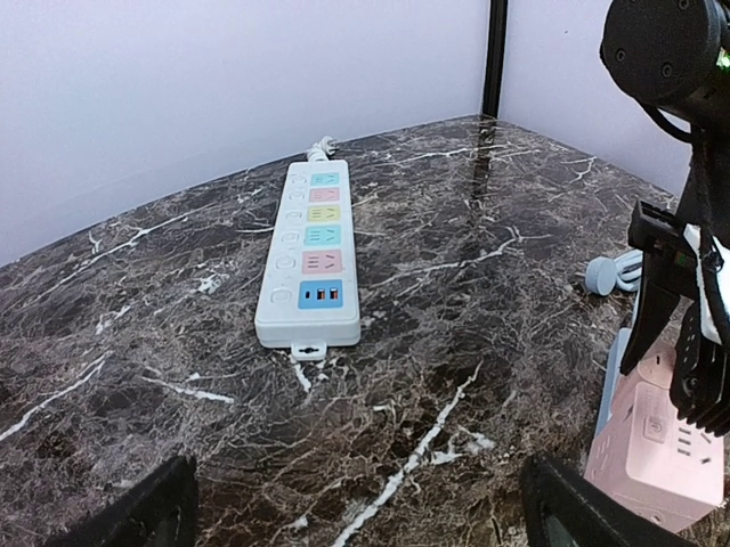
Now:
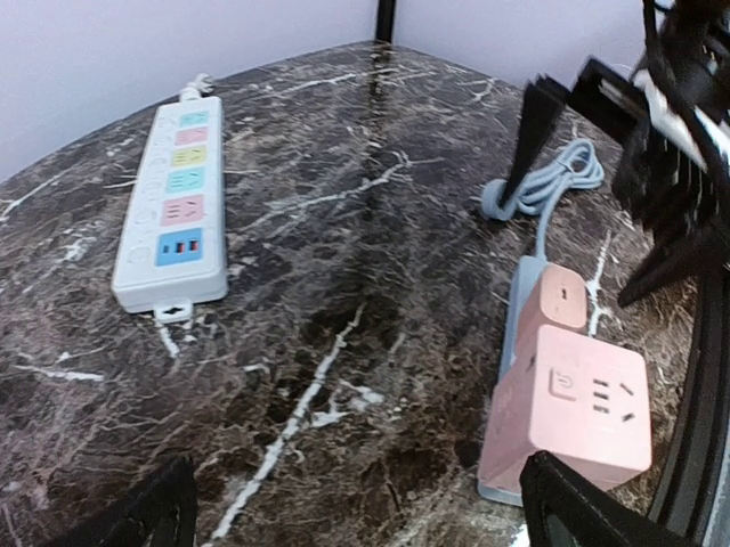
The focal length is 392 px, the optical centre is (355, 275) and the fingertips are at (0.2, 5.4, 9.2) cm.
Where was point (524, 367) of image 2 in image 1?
[621, 418]
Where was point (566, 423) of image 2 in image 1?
[655, 461]
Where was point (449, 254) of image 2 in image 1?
[556, 324]
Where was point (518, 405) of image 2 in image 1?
[616, 448]
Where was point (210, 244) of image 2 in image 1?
[349, 295]
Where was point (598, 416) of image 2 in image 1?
[681, 458]
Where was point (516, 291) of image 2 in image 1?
[613, 359]
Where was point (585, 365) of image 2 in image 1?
[673, 416]
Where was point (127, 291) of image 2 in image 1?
[268, 327]
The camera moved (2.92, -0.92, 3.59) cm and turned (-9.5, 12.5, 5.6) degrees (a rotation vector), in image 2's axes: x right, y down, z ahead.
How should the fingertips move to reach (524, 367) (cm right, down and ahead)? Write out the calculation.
Match in image 1: (621, 418)
Lens distortion: too large to triangulate
Depth ≈ 15.6 cm
Right of the camera ≈ 7.3 cm
Down from the camera ≈ 4.0 cm
From the fingertips = (right, down, depth) − fingertips = (7.3, 4.0, 15.6) − (0.2, 5.4, 9.2) = (7.1, -1.4, 6.4) cm
Would the fingertips close on that exact spot? no
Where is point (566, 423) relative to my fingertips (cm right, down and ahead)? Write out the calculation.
Match in image 1: (655, 461)
Lens distortion: too large to triangulate
Depth ≈ 12.5 cm
Right of the camera ≈ 7.9 cm
Down from the camera ≈ 5.5 cm
From the fingertips = (right, down, depth) − fingertips = (7.9, 5.5, 12.5) − (0.2, 5.4, 9.2) = (7.7, 0.1, 3.3) cm
Would the fingertips close on that exact spot? no
